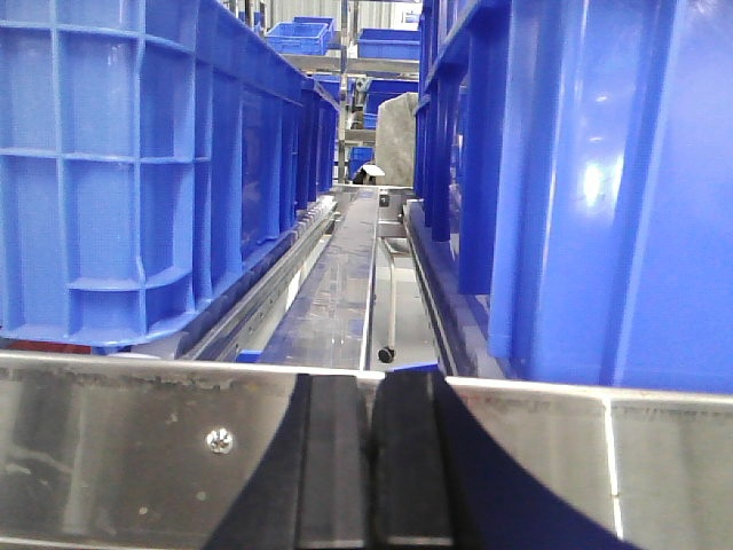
* **the metal channel near (355, 275) camera distance:** 35.8 cm
* **point (270, 206) camera distance:** 49.2 cm
* **point (16, 150) depth from viewpoint:** 22.9 cm
* **range to point (554, 133):** 19.3 cm
* **point (16, 150) / the metal channel near (355, 275) distance:** 19.4 cm
* **farthest of point (202, 510) and point (62, 227):** point (62, 227)
* **viewer distance to point (725, 207):** 19.2 cm
* **distance point (554, 133) to point (69, 496):** 19.8 cm
